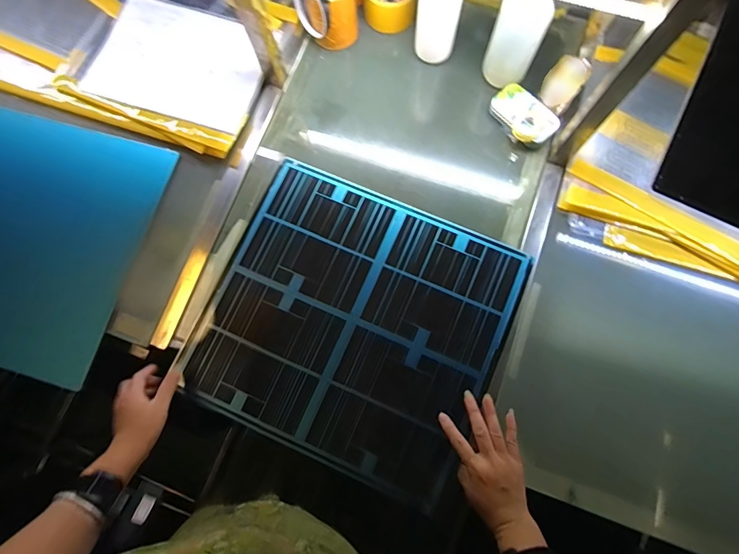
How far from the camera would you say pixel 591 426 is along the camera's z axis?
69.1 centimetres

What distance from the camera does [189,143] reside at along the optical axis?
0.68m

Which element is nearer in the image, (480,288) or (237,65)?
(480,288)

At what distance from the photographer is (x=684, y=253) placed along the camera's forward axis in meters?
0.63

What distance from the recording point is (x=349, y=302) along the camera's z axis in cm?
64.4

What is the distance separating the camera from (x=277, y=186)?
2.248ft

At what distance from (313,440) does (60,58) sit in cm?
79.7

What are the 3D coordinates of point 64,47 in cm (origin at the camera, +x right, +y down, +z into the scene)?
(-54.8, -41.1, 72.7)

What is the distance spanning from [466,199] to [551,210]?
0.453 ft

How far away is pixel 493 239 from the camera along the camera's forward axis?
0.66 meters

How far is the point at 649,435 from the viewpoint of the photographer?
60.0 centimetres

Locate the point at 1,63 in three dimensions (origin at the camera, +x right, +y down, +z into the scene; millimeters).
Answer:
(-658, -382, 725)

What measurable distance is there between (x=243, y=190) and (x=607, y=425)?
71.9 centimetres

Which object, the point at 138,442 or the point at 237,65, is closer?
the point at 138,442

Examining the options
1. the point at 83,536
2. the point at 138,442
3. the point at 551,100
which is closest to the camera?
the point at 83,536

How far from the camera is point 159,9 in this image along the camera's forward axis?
72.9 cm

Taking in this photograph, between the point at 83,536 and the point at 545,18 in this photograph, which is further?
the point at 545,18

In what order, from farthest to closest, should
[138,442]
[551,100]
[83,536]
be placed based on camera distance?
[551,100] → [138,442] → [83,536]

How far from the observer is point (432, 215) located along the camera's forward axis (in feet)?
2.21

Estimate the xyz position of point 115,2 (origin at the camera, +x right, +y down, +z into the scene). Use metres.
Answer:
(-0.474, -0.513, 0.758)

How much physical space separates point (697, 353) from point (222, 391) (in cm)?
74.1

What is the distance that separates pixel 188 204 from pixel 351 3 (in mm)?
425

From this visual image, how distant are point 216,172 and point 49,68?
368 mm
